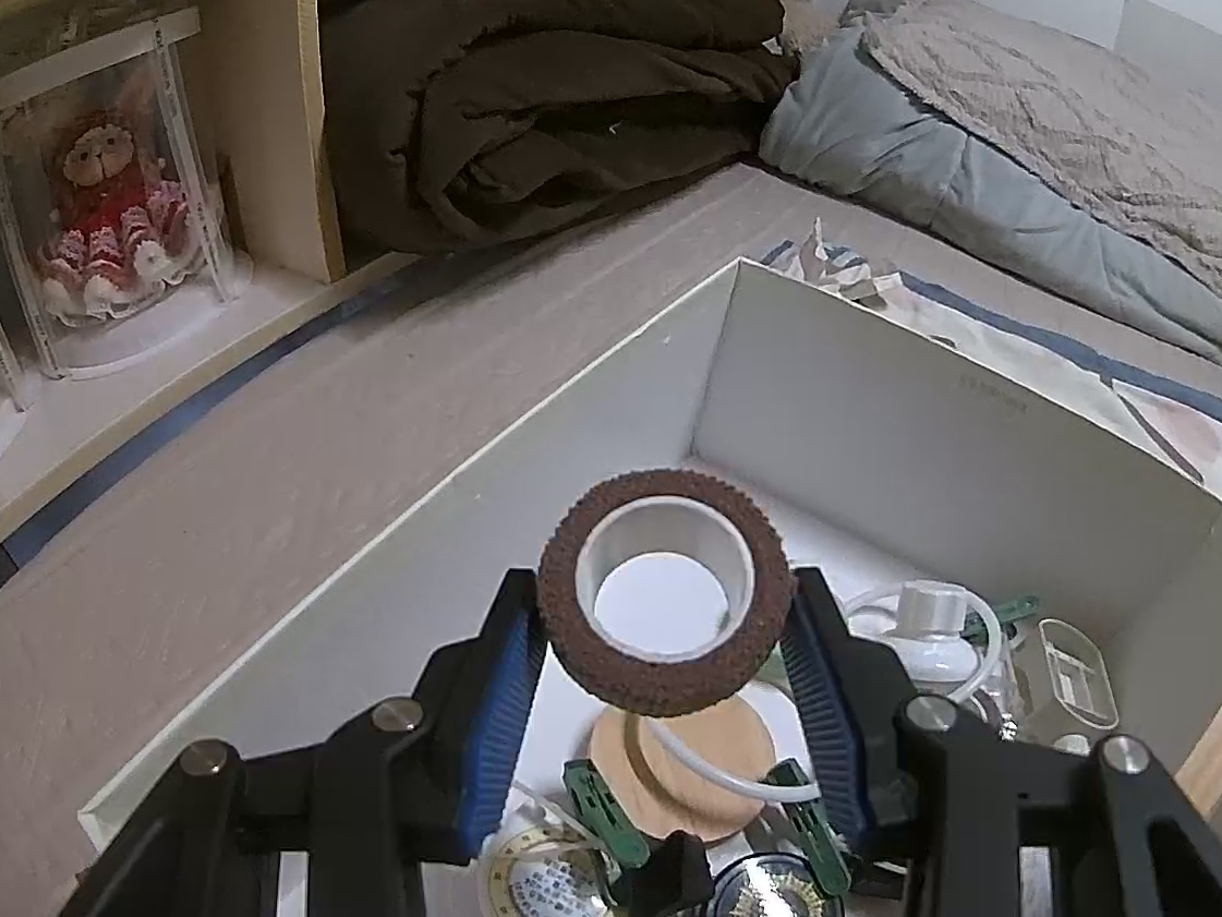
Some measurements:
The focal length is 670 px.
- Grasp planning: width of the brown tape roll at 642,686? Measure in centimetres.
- 4.0 centimetres
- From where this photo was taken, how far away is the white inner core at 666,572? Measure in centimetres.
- 29.5 centimetres
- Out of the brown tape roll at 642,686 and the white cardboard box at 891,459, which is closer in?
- the brown tape roll
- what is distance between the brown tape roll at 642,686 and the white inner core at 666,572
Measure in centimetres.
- 20.0 centimetres
